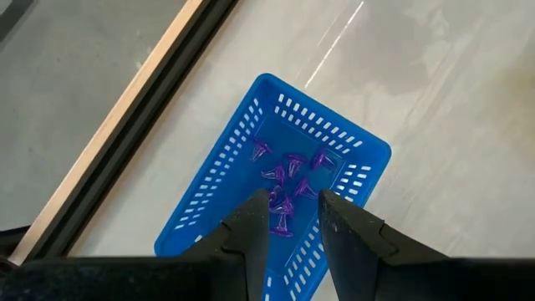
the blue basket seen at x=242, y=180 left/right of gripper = left
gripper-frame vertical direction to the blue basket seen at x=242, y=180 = down
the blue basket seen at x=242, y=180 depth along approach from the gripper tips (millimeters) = 125
